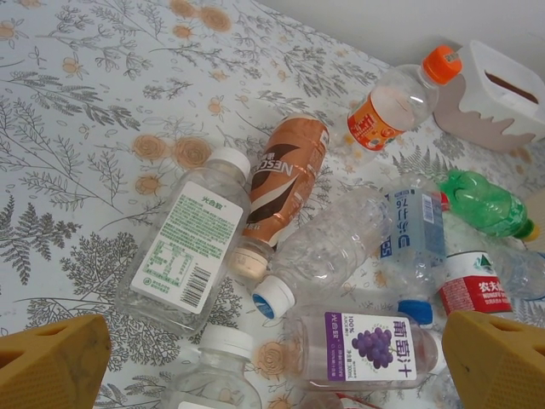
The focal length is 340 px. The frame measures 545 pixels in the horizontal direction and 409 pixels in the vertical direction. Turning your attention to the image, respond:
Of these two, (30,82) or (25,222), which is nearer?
(25,222)

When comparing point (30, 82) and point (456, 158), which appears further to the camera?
point (456, 158)

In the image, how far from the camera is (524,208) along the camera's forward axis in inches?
17.39

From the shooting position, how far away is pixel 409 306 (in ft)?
1.096

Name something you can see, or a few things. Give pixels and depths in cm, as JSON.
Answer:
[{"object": "red-labelled bottle", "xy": [473, 292], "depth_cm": 34.2}, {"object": "coffee-brown bottle", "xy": [285, 179], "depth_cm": 30.0}, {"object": "purple-labelled bottle", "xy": [366, 345], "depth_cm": 28.4}, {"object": "white-labelled bottle", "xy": [188, 247], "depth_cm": 25.2}]

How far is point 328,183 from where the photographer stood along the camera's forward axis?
1.290 ft

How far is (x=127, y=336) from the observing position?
24.9cm

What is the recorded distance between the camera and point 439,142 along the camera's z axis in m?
0.527

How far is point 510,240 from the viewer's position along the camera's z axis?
0.506 m

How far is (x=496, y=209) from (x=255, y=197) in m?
0.332

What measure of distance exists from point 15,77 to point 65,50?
0.053m

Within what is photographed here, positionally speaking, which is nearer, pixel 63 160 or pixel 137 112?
pixel 63 160

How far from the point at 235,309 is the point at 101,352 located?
0.207m

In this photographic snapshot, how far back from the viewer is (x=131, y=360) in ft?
0.802

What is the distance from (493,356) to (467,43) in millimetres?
577

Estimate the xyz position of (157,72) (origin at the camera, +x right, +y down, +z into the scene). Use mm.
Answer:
(-118, -139, 351)

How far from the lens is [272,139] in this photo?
329 mm

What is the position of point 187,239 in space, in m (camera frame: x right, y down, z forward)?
(-0.061, 0.026, 0.254)
